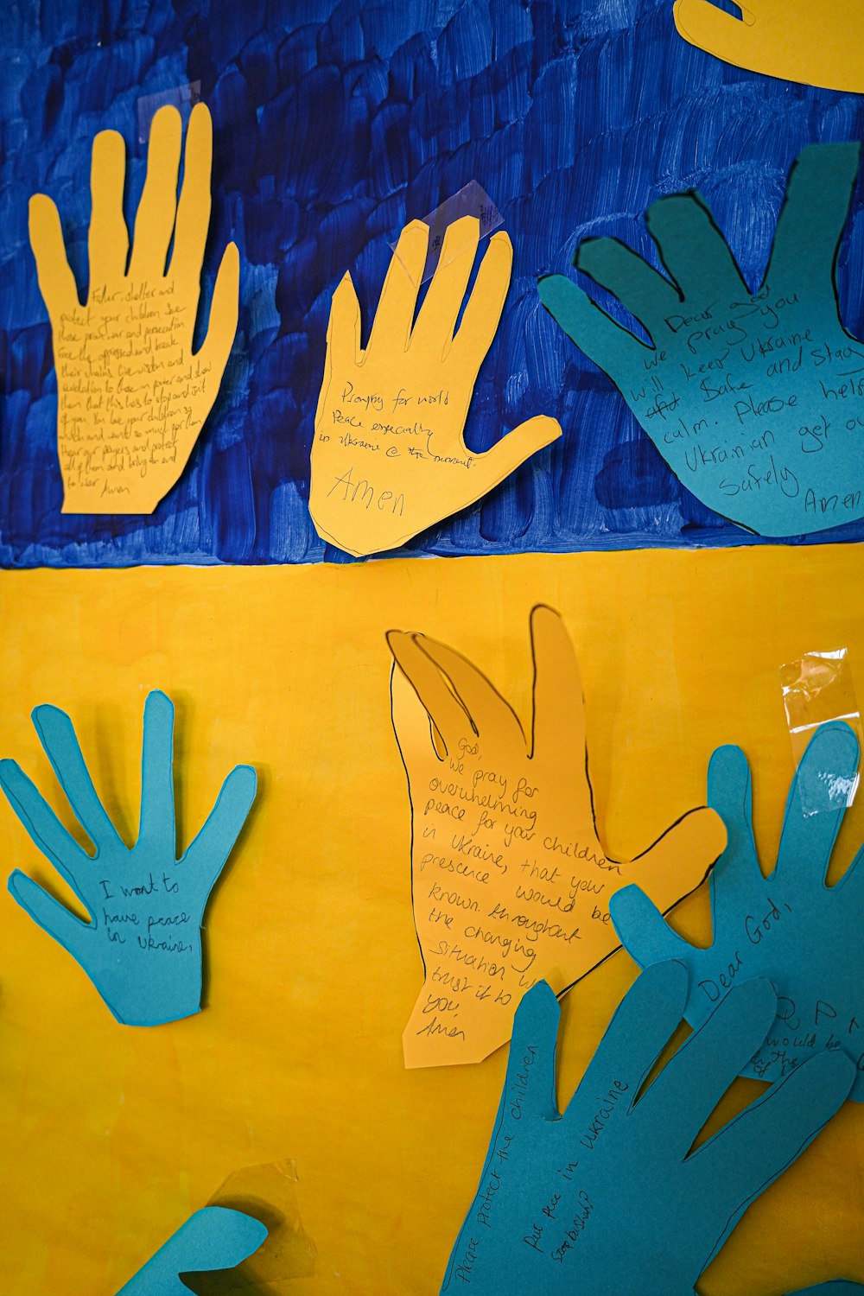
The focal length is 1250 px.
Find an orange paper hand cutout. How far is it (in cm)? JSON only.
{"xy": [511, 844], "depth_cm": 50.0}
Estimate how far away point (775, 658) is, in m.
0.47
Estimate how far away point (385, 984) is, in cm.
52.7
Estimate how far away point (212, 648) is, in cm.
58.0
